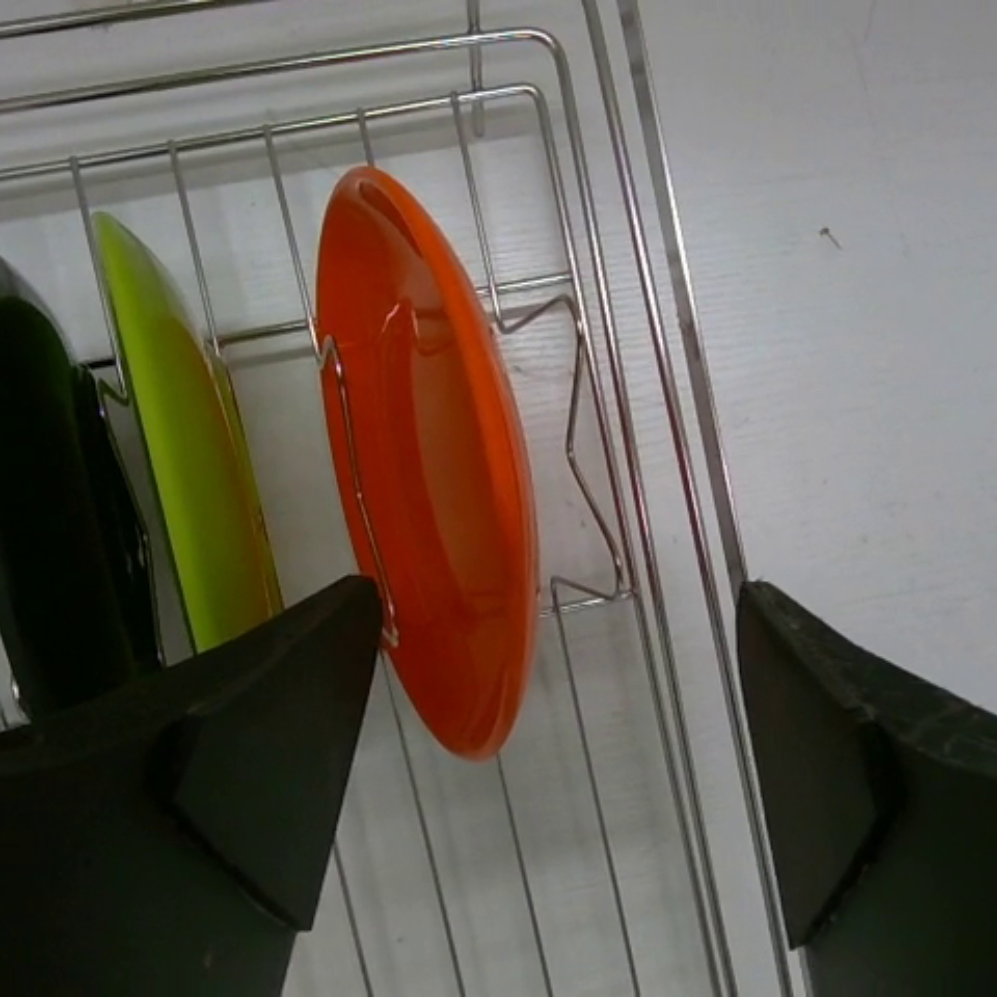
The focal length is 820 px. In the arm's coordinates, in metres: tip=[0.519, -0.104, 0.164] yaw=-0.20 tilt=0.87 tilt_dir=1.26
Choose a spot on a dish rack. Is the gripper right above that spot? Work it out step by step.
Dish rack: pixel (553, 867)
Spot straight below the gripper: (519, 544)
Error right in the image: about 0.013 m
Error up in the image: about -0.123 m
Image right, in the arm's axes = (cos(yaw), sin(yaw)) = (cos(-0.20), sin(-0.20)) = (0.980, -0.199)
Image up, in the arm's axes = (-sin(yaw), cos(yaw)) = (0.199, 0.980)
Move = error right * image right + error up * image up = 0.013 * (0.980, -0.199) + (-0.123) * (0.199, 0.980) = (-0.012, -0.123) m
Target = tip + move = (0.519, -0.104) + (-0.012, -0.123) = (0.507, -0.227) m
Distance to move = sqrt((-0.012)^2 + (-0.123)^2) = 0.124 m
Lined up (within 0.02 m)? 0.124 >= 0.02, so no
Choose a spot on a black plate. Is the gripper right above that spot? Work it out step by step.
Black plate: pixel (55, 524)
Spot straight below the gripper: (519, 544)
Error right in the image: about -0.101 m
Error up in the image: about 0.012 m
Image right, in the arm's axes = (cos(yaw), sin(yaw)) = (cos(-0.20), sin(-0.20)) = (0.980, -0.199)
Image up, in the arm's axes = (-sin(yaw), cos(yaw)) = (0.199, 0.980)
Move = error right * image right + error up * image up = -0.101 * (0.980, -0.199) + 0.012 * (0.199, 0.980) = (-0.097, 0.032) m
Target = tip + move = (0.519, -0.104) + (-0.097, 0.032) = (0.422, -0.072) m
Distance to move = sqrt((-0.097)^2 + 0.032^2) = 0.102 m
Lined up (within 0.02 m)? 0.102 >= 0.02, so no
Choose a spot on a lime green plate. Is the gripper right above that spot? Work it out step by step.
Lime green plate: pixel (179, 385)
Spot straight below the gripper: (519, 544)
Error right in the image: about -0.072 m
Error up in the image: about 0.039 m
Image right, in the arm's axes = (cos(yaw), sin(yaw)) = (cos(-0.20), sin(-0.20)) = (0.980, -0.199)
Image up, in the arm's axes = (-sin(yaw), cos(yaw)) = (0.199, 0.980)
Move = error right * image right + error up * image up = -0.072 * (0.980, -0.199) + 0.039 * (0.199, 0.980) = (-0.063, 0.053) m
Target = tip + move = (0.519, -0.104) + (-0.063, 0.053) = (0.456, -0.051) m
Distance to move = sqrt((-0.063)^2 + 0.053^2) = 0.082 m
Lined up (within 0.02 m)? 0.082 >= 0.02, so no
